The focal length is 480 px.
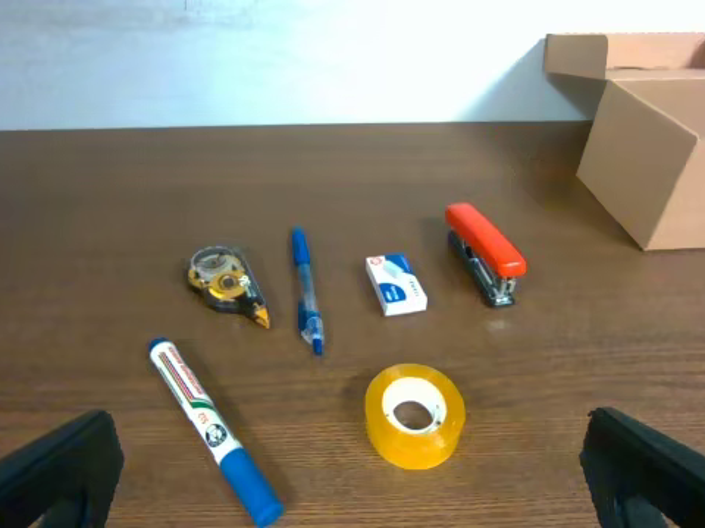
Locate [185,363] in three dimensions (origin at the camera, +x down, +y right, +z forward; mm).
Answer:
(64, -107, 307)

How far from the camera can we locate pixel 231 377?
0.30 m

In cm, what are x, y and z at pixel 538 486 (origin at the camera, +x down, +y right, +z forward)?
(11.6, 9.7, 24.4)

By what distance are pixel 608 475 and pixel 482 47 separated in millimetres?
562

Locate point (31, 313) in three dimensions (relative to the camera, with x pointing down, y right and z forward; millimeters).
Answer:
(36, -231, 343)

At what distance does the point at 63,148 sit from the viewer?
550 millimetres

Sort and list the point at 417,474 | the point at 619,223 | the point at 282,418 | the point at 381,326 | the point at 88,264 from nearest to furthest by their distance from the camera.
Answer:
the point at 417,474, the point at 282,418, the point at 381,326, the point at 88,264, the point at 619,223

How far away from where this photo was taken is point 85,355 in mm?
313

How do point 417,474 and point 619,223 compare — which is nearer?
point 417,474

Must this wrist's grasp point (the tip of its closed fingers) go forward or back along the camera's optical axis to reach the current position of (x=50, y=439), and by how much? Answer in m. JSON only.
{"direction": "back", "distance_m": 0.017}

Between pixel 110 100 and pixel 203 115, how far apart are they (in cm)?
10.8

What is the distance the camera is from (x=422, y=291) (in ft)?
1.11

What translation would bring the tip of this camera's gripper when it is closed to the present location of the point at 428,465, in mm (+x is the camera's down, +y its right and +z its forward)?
(73, 40, 155)

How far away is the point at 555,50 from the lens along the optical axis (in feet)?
1.80

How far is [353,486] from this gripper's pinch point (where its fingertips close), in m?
0.17

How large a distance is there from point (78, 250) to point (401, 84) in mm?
398

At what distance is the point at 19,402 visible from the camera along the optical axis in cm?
28.5

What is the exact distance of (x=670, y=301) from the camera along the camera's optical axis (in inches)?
13.81

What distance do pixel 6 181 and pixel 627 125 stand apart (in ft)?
1.98

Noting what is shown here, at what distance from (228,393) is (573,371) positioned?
21.7 centimetres

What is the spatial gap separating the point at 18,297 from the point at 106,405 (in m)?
0.14

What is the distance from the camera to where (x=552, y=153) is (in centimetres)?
54.3

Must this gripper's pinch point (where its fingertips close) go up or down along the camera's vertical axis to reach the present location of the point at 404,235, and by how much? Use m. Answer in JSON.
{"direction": "up", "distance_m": 0.059}

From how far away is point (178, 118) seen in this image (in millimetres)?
593

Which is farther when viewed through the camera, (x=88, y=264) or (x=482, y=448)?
(x=88, y=264)

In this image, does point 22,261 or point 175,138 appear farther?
point 175,138

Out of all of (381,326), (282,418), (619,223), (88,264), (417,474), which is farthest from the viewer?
(619,223)
